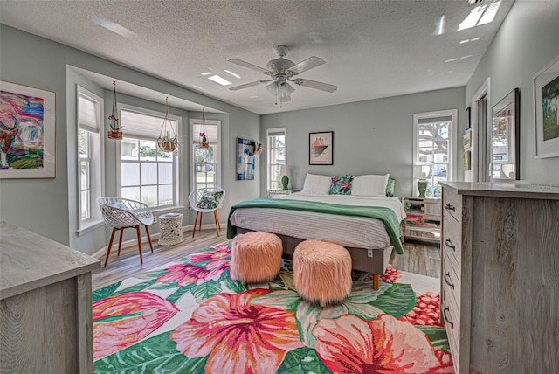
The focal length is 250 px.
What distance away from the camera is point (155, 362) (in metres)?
1.57

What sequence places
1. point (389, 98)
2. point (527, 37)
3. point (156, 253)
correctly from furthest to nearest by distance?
point (389, 98) → point (156, 253) → point (527, 37)

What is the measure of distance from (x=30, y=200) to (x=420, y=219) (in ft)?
16.4

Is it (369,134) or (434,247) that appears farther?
(369,134)

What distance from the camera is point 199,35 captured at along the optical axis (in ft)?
8.15

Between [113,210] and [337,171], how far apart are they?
12.8 feet

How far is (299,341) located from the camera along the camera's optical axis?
1.75 m

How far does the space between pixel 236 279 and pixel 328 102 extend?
3824 mm

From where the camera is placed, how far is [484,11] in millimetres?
2127

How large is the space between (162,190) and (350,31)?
3884 mm

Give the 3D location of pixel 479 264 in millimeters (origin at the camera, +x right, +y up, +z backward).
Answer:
(942, -363, -1171)

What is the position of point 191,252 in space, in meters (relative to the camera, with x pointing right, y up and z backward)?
(-1.28, -0.95, -3.65)

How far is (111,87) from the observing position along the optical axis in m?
3.55

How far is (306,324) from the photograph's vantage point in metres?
1.93

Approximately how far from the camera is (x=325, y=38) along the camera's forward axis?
254 cm

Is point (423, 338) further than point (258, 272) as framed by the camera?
No

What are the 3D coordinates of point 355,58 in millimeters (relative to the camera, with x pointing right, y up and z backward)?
(921, 1541, -3002)

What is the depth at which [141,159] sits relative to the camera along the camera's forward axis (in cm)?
420

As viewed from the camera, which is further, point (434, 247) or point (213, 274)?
point (434, 247)

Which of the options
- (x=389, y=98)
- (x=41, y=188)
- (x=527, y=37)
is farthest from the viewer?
(x=389, y=98)

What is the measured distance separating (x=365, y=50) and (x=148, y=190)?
12.9ft

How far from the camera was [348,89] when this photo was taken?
4145mm

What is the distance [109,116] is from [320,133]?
12.3ft
